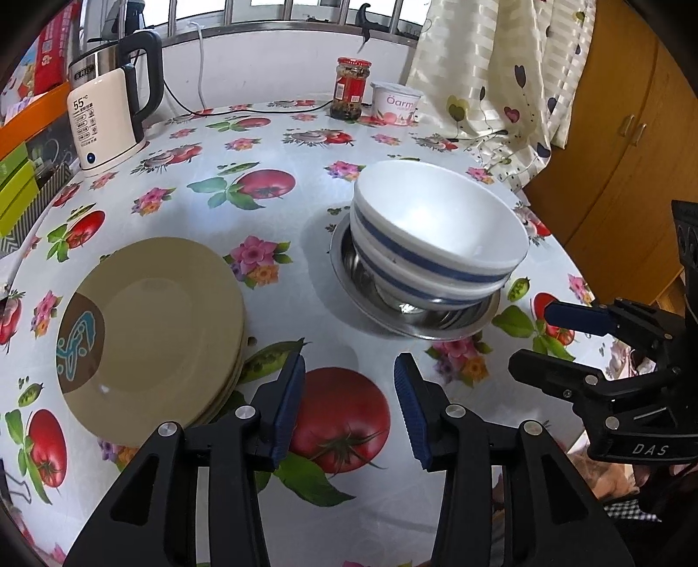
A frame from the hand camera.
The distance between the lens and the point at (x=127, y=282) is fifteen centimetres.
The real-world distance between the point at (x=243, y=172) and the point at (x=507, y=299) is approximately thirty-three centimetres.
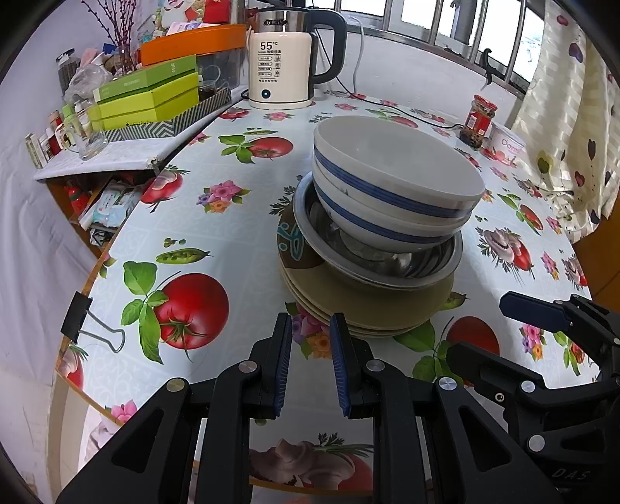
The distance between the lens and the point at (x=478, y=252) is twenty-three centimetres.
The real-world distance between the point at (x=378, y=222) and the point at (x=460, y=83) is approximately seventy-five centimetres.
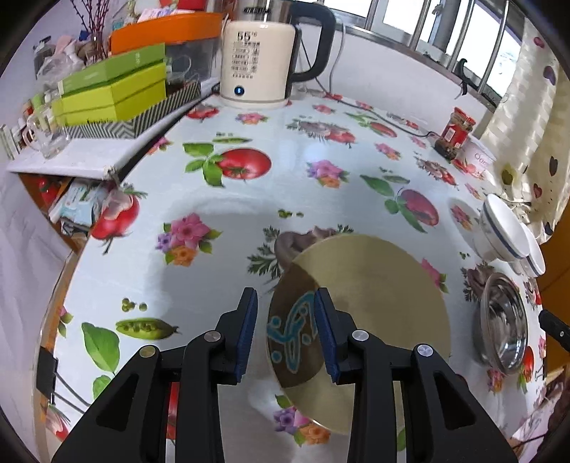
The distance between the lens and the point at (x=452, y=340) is sixteen centimetres.
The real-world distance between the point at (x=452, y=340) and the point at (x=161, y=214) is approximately thirty-two centimetres.
